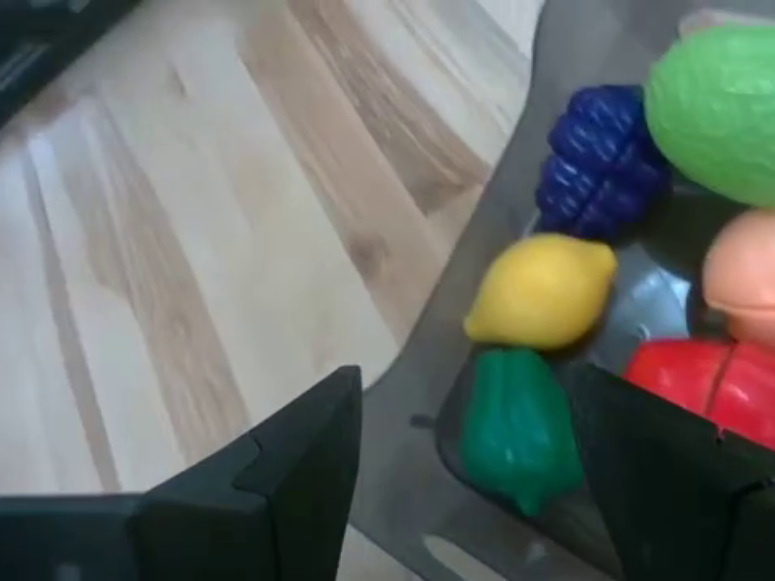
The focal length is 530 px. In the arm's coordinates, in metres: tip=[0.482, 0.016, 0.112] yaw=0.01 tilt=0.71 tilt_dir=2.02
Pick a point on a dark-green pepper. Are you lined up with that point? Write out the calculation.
Dark-green pepper: at (512, 428)
Spot straight below the gripper: (525, 404)
Error right in the image ≈ -0.004 m
Error up in the image ≈ -0.008 m
Image right, in the arm's axes = (cos(yaw), sin(yaw)) = (cos(0.01), sin(0.01)) = (1.000, 0.010)
Image up, in the arm's axes = (-sin(yaw), cos(yaw)) = (-0.010, 1.000)
Move = error right × image right + error up × image up = -0.004 × (1.000, 0.010) + (-0.008) × (-0.010, 1.000) = (-0.004, -0.008) m
Target = tip + move = (0.482, 0.016) + (-0.004, -0.008) = (0.478, 0.008) m
Distance to move = √((-0.004)² + (-0.008)²) = 0.009 m
Lined up (within 0.02 m)? 0.009 < 0.02, so yes
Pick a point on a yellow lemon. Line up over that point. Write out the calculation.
Yellow lemon: at (541, 291)
Spot straight below the gripper: (525, 404)
Error right in the image ≈ 0.007 m
Error up in the image ≈ 0.040 m
Image right, in the arm's axes = (cos(yaw), sin(yaw)) = (cos(0.01), sin(0.01)) = (1.000, 0.010)
Image up, in the arm's axes = (-sin(yaw), cos(yaw)) = (-0.010, 1.000)
Move = error right × image right + error up × image up = 0.007 × (1.000, 0.010) + 0.040 × (-0.010, 1.000) = (0.007, 0.040) m
Target = tip + move = (0.482, 0.016) + (0.007, 0.040) = (0.489, 0.056) m
Distance to move = √(0.007² + 0.040²) = 0.041 m
Already lined up (within 0.02 m)? 0.041 ≥ 0.02, so no
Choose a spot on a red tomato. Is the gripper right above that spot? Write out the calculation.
Red tomato: at (730, 396)
Spot straight below the gripper: (525, 404)
Error right in the image ≈ 0.061 m
Error up in the image ≈ 0.000 m
Image right, in the arm's axes = (cos(yaw), sin(yaw)) = (cos(0.01), sin(0.01)) = (1.000, 0.010)
Image up, in the arm's axes = (-sin(yaw), cos(yaw)) = (-0.010, 1.000)
Move = error right × image right + error up × image up = 0.061 × (1.000, 0.010) + 0.000 × (-0.010, 1.000) = (0.061, 0.001) m
Target = tip + move = (0.482, 0.016) + (0.061, 0.001) = (0.543, 0.017) m
Distance to move = √(0.061² + 0.001²) = 0.061 m
Lined up (within 0.02 m)? 0.061 ≥ 0.02, so no
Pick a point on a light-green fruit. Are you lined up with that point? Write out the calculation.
Light-green fruit: at (772, 110)
Spot straight below the gripper: (525, 404)
Error right in the image ≈ 0.079 m
Error up in the image ≈ 0.077 m
Image right, in the arm's axes = (cos(yaw), sin(yaw)) = (cos(0.01), sin(0.01)) = (1.000, 0.010)
Image up, in the arm's axes = (-sin(yaw), cos(yaw)) = (-0.010, 1.000)
Move = error right × image right + error up × image up = 0.079 × (1.000, 0.010) + 0.077 × (-0.010, 1.000) = (0.078, 0.078) m
Target = tip + move = (0.482, 0.016) + (0.078, 0.078) = (0.560, 0.094) m
Distance to move = √(0.078² + 0.078²) = 0.110 m
Lined up (within 0.02 m)? 0.110 ≥ 0.02, so no
